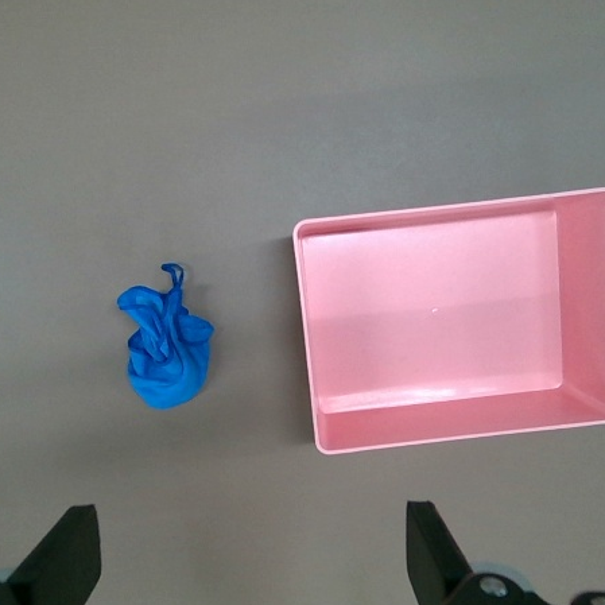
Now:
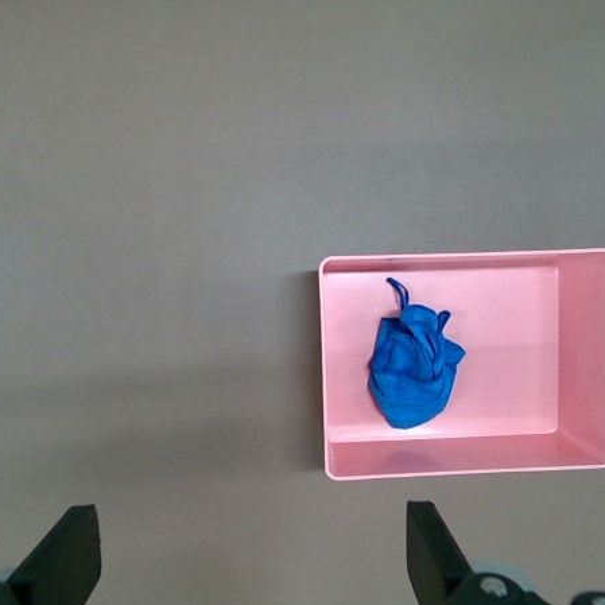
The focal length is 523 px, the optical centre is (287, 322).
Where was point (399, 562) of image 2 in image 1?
[403, 529]
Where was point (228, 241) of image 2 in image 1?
[200, 211]
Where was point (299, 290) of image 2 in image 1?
[280, 257]
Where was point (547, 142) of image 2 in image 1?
[538, 74]
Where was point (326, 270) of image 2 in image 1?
[303, 234]
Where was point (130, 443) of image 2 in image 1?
[118, 428]
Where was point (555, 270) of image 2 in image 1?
[553, 215]
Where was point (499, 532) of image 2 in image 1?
[505, 493]
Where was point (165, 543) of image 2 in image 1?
[163, 525]
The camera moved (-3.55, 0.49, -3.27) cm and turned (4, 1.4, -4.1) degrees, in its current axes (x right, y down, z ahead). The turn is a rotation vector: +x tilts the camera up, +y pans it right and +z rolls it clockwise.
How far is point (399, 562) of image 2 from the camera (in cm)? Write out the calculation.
Same point in image 1: (403, 529)
Lens distortion: small
Without the rotation = (403, 529) rotated by (-4, -1.4, 4.1) degrees = (376, 579)
Parallax in x = 376 − 399 = -23 px
Pixels from centre = 376 − 287 = 89 px
Depth = (focal length × move right − pixels from centre × move ahead) ÷ parallax = (523 × (-3.55) − 89 × (-3.27)) ÷ (-23) = (-1856.65 − (-291.03)) ÷ (-23) = -1565.62 ÷ (-23) = 68.1 cm
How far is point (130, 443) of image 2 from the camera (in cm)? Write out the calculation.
Same point in image 1: (118, 428)
Lens distortion: small
Without the rotation = (118, 428) rotated by (-4, -1.4, 4.1) degrees = (92, 454)
Parallax in x = 92 − 130 = -38 px
Pixels from centre = 92 − 287 = -195 px
Depth = (focal length × move right − pixels from centre × move ahead) ÷ parallax = (523 × (-3.55) − (-195) × (-3.27)) ÷ (-38) = (-1856.65 − 637.65) ÷ (-38) = -2494.3 ÷ (-38) = 65.6 cm
